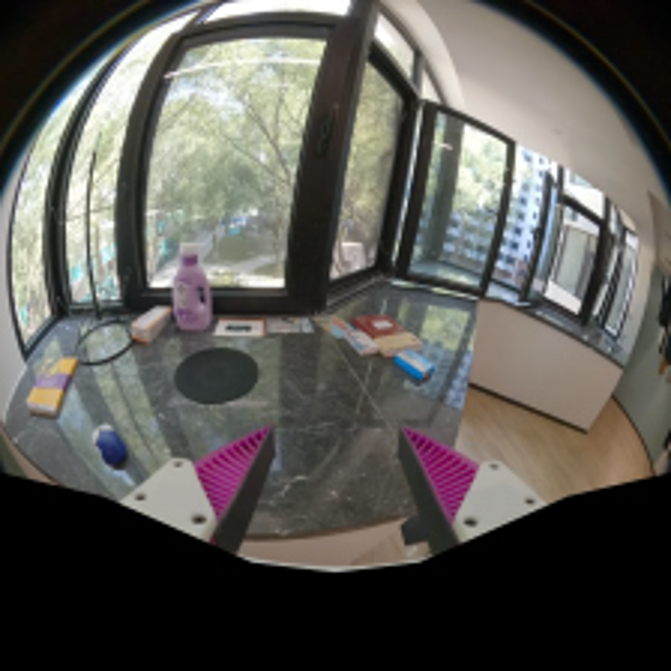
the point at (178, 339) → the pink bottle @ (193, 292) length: 5.9 in
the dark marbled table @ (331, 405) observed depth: 22.3 in
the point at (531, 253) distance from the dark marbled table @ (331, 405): 73.5 in
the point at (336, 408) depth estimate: 22.1 in
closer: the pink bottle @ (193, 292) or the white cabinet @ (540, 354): the pink bottle
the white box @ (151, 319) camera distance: 26.2 in
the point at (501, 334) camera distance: 69.2 in
